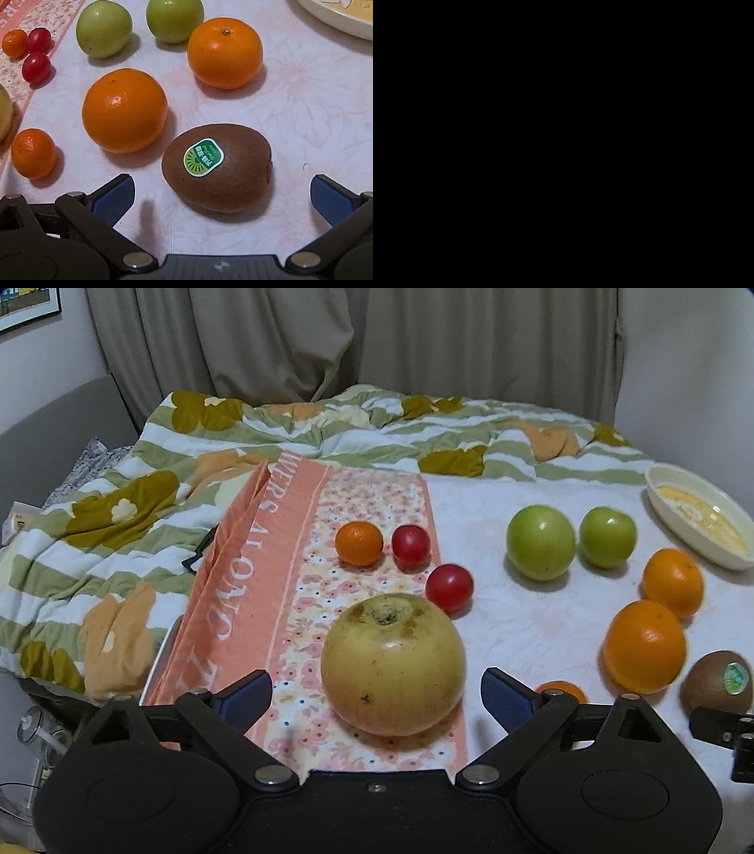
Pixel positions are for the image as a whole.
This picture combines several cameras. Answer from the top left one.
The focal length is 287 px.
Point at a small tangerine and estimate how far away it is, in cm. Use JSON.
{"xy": [33, 154], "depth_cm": 16.4}
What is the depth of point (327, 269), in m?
0.06
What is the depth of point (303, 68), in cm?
23.2
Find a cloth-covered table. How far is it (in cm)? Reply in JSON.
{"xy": [350, 111], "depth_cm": 20.1}
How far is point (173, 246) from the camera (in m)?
0.15
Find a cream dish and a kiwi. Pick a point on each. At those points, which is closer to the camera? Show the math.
Cream dish: at (362, 27), depth ≈ 22.1 cm
Kiwi: at (217, 168), depth ≈ 13.9 cm
Compare the depths: 13.9 < 22.1
Closer to the camera: kiwi
